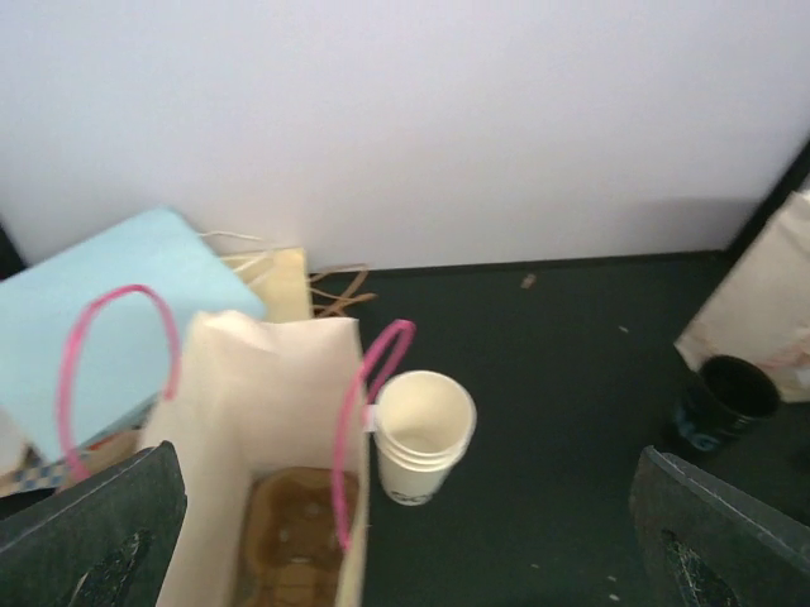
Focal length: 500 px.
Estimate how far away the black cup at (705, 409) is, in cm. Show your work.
Physical size ≈ 12.5 cm
Endpoints: (670, 434), (762, 372)
Size in the image = sqrt((762 - 670)^2 + (434 - 372)^2) = 111 px
Distance from the camera = focal length * physical size / size in the image = 500 * 12.5 / 111 = 56.3 cm
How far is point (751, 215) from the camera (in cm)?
87.2
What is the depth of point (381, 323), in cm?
70.8
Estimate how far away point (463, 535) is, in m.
0.513
